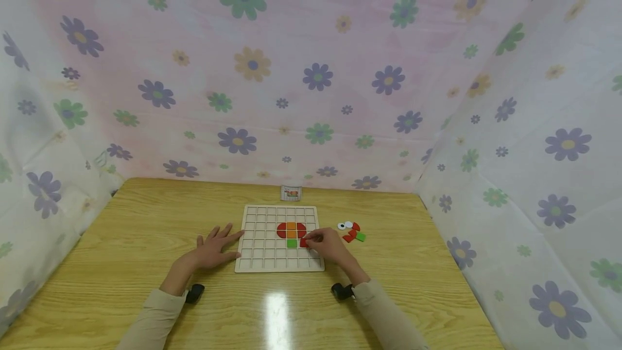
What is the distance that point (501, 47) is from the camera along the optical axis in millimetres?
533

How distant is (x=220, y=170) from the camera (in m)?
0.69

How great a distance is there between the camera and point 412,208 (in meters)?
0.79

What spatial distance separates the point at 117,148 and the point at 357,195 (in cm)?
74.1

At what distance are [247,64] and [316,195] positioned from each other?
18.91 inches

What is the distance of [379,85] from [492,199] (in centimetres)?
42.3

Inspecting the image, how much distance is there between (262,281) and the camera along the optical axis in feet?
1.77

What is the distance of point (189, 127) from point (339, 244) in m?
0.48

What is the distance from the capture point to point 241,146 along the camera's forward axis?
611mm

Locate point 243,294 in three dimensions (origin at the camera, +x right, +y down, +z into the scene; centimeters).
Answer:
(-14.0, 29.6, 51.1)

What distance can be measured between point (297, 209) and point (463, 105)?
59.4 cm

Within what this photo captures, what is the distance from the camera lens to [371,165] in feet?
2.30

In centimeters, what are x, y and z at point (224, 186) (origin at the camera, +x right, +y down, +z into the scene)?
(-26.8, 4.1, 75.5)

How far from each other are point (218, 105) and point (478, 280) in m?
0.81

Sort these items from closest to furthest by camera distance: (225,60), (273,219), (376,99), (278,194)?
(225,60), (376,99), (273,219), (278,194)

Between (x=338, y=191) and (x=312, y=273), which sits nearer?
(x=312, y=273)

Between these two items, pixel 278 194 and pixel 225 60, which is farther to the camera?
pixel 278 194

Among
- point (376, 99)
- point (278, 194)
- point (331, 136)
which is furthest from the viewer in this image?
point (278, 194)

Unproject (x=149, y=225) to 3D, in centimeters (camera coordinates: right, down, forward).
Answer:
(-41.3, 14.8, 60.3)

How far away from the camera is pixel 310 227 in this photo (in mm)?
665

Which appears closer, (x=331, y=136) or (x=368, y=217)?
(x=331, y=136)

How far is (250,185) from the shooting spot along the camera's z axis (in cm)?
76.9

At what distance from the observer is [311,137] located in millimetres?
596
